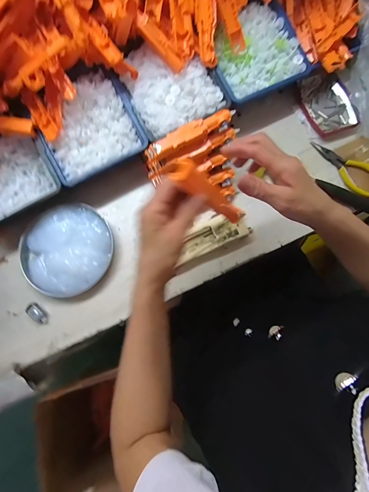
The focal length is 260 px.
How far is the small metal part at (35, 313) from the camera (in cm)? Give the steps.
Edge pixels: (28, 305), (47, 323)
Actual span: about 4.1 cm
Span in the image = sqrt((47 - 28)^2 + (323 - 305)^2) = 26 px
Depth = focal length * actual span / span in the image = 260 * 4.1 / 26 = 41.0 cm
